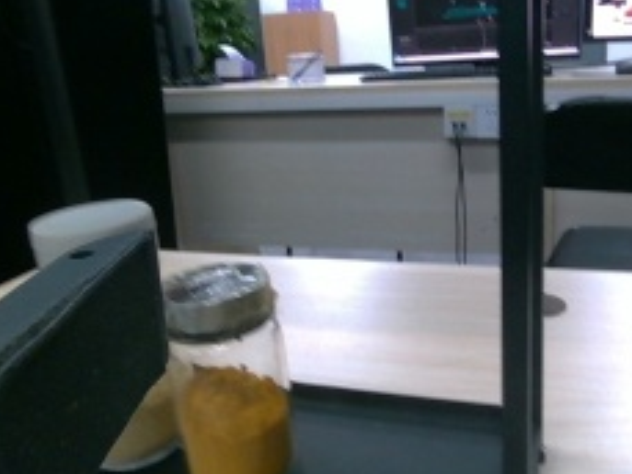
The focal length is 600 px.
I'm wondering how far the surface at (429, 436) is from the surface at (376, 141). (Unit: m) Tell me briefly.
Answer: Around 1.48 meters, point to point.
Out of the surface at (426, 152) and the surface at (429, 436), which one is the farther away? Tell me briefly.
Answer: My answer is the surface at (426, 152).
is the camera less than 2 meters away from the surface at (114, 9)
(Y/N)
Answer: Y
